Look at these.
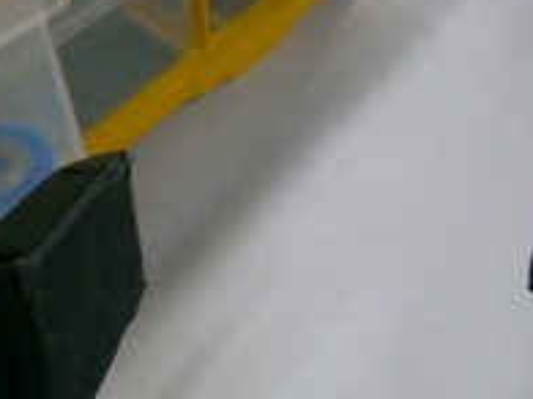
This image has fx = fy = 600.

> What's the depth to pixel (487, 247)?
11.5 inches or so.
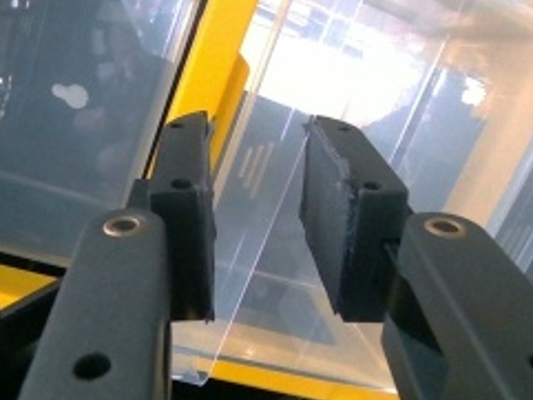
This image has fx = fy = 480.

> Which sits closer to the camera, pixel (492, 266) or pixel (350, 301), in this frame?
It looks like pixel (492, 266) is nearer.
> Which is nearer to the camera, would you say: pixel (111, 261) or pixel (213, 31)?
Pixel (111, 261) is nearer.
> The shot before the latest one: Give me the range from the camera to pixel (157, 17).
About 11.6 inches.
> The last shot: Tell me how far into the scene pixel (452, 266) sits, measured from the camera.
The depth is 2.9 inches.
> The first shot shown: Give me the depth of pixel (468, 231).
That's 11.7 inches.
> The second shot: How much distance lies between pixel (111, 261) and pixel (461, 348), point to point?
Approximately 1.9 inches.
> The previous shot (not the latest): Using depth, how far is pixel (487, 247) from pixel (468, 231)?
About 0.5 inches, straight-line.
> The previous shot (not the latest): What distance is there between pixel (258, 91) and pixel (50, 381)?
I'd say 11.0 inches.
